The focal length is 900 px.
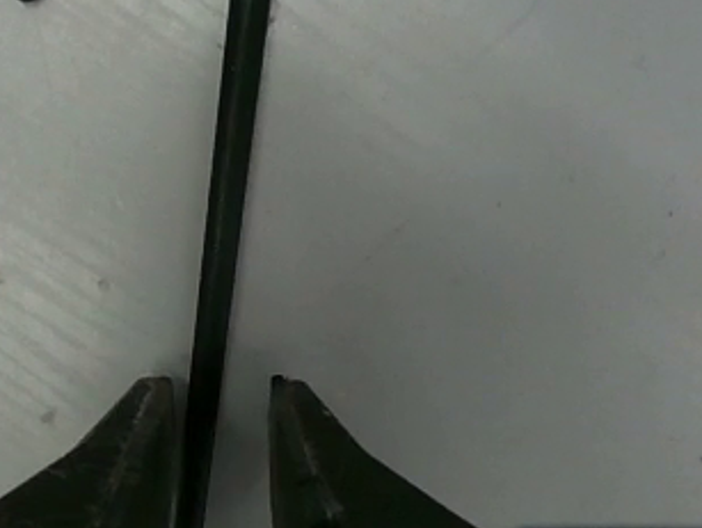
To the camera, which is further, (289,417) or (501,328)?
(501,328)

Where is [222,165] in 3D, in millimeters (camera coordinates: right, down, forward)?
(-20, -15, 139)

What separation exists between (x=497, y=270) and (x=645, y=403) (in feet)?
0.111

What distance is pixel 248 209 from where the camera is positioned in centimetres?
14.3

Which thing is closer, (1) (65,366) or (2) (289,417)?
(2) (289,417)

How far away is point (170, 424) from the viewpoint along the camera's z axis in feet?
0.441

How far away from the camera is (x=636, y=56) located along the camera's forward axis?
147 mm

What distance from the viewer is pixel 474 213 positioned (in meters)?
0.148

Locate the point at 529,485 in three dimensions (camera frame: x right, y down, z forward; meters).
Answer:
(0.029, 0.037, 0.157)

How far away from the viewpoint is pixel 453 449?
0.154 meters

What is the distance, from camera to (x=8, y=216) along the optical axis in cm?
13.8

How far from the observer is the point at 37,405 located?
0.473 feet

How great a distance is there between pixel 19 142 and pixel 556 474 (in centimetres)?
10.4

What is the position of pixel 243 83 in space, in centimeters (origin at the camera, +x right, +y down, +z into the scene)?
(-1.7, -2.8, 13.8)

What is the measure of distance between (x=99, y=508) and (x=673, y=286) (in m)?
0.104

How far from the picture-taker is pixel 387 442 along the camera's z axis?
15.2 cm

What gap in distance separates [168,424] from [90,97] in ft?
0.171

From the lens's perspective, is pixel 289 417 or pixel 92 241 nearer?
pixel 289 417

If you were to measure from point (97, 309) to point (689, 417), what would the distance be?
99 millimetres

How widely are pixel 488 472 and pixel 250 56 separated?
3.10 inches

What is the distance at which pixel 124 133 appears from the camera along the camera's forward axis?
139 millimetres
